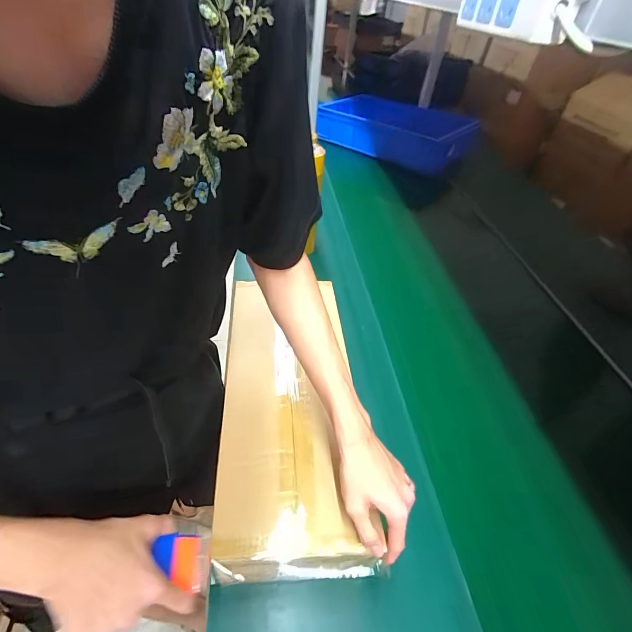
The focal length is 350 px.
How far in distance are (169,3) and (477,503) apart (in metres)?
0.694

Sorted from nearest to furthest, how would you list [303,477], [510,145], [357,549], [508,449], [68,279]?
[68,279], [357,549], [303,477], [508,449], [510,145]

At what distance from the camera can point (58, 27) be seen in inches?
6.42

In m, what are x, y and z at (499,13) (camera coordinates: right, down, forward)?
(0.180, -0.300, 0.374)

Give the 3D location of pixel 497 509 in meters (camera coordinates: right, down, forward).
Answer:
(0.285, 0.309, 0.575)

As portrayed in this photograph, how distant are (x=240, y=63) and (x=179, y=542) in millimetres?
461

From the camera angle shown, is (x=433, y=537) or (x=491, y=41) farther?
(x=491, y=41)

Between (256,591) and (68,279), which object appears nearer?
(68,279)

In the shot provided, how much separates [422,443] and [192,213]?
54.4 cm

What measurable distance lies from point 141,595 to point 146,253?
30.4cm

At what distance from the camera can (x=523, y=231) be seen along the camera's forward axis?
1726 mm

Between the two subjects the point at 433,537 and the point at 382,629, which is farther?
the point at 433,537

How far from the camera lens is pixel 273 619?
445 mm

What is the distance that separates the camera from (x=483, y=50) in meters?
2.051

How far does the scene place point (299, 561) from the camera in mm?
379

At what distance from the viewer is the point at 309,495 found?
0.424m

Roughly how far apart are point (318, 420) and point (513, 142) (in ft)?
6.634

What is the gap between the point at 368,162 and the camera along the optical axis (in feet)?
4.933

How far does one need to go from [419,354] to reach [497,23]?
23.17 inches

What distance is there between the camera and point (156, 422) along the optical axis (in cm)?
36.0

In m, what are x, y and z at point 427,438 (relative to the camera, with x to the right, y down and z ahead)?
(0.196, 0.220, 0.639)

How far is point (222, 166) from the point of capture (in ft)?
0.929

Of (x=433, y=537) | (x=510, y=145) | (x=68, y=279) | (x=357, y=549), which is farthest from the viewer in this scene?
(x=510, y=145)
